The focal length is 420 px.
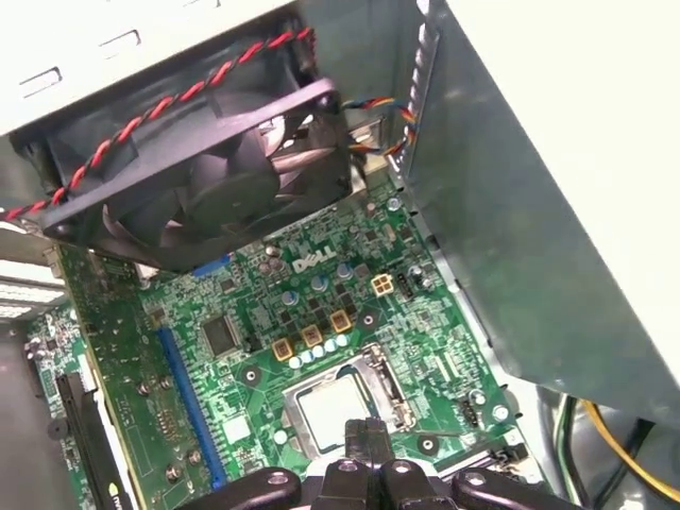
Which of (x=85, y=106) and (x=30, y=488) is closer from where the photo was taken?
(x=85, y=106)

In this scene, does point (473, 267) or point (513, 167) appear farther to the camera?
point (473, 267)

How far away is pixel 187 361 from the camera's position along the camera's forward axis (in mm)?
242

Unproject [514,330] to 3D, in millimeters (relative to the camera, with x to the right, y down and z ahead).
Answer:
(78, 32, 188)

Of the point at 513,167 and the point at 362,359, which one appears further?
the point at 362,359

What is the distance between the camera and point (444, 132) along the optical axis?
0.16 meters

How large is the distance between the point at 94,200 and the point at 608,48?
0.461 feet

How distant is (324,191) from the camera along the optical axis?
0.19 m

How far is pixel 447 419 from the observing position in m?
0.23

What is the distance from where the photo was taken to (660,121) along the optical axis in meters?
0.10

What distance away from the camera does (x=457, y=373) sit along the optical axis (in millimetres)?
230

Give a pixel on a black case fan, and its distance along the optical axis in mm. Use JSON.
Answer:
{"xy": [203, 181], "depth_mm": 139}

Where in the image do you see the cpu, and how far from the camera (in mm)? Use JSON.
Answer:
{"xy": [333, 409], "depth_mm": 226}

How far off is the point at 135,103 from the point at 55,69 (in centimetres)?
1.9

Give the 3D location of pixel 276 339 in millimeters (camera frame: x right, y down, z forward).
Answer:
(-36, 45, 239)

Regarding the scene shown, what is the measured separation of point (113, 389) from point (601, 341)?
183 mm

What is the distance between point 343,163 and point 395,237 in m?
0.08

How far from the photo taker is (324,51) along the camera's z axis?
5.86 inches

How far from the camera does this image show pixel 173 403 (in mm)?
216
